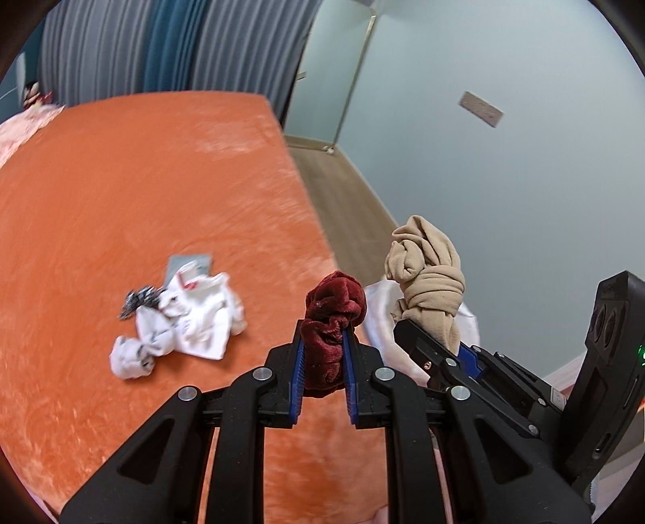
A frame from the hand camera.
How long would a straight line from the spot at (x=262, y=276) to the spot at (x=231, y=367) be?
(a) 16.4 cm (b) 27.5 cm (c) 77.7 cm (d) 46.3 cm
(a) 16.4 cm
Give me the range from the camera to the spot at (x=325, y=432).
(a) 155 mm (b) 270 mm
(b) 270 mm
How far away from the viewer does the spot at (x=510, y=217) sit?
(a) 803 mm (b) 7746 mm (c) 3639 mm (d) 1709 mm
(a) 803 mm
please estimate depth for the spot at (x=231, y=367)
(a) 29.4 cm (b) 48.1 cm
(a) 29.4 cm
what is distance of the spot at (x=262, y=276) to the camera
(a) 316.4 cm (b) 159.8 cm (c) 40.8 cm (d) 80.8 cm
(c) 40.8 cm
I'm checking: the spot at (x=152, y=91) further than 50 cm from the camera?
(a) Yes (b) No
(a) Yes
